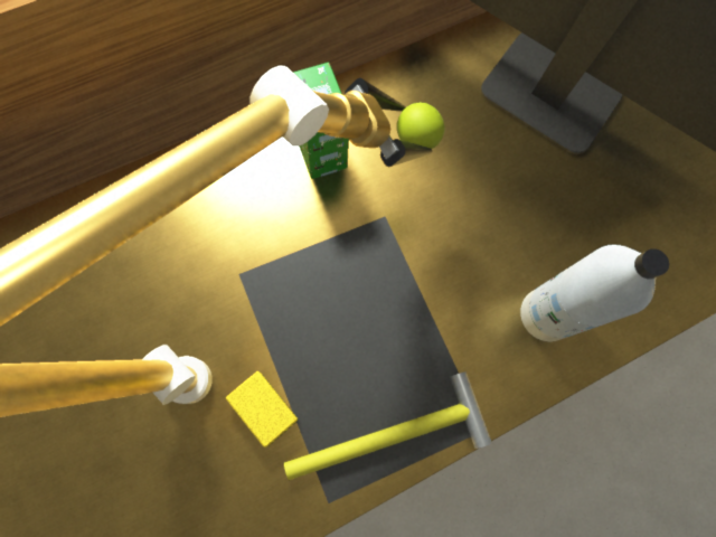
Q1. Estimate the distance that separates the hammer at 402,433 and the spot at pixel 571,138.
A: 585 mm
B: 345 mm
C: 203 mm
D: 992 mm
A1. A

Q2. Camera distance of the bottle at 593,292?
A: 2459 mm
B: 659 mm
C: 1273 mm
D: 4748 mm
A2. B

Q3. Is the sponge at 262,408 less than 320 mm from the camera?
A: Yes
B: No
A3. B

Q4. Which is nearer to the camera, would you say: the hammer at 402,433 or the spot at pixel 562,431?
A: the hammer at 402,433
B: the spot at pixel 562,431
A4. A

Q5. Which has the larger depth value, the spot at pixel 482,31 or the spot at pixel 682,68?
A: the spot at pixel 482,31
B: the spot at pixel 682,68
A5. A

